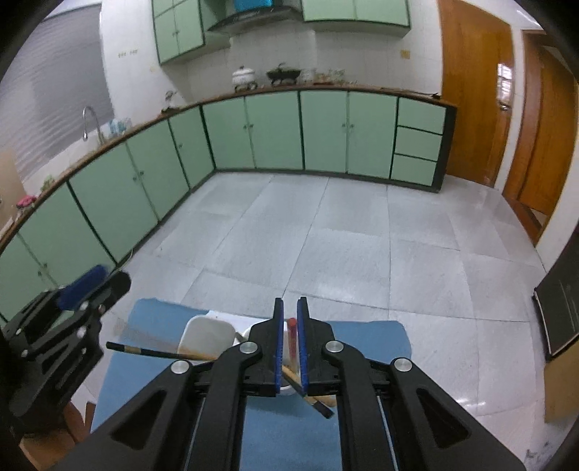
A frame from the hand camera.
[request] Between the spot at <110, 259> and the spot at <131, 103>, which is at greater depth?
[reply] It's the spot at <131, 103>.
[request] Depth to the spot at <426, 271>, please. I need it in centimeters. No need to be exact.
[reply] Roughly 104 cm from the viewpoint.
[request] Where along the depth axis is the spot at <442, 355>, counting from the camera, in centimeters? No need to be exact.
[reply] Maybe 71 cm.
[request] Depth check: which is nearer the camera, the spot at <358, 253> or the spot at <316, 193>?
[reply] That would be the spot at <358, 253>.
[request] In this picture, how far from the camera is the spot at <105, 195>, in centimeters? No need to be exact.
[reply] Around 103 cm.
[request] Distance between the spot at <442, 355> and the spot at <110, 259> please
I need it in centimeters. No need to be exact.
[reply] Around 197 cm.
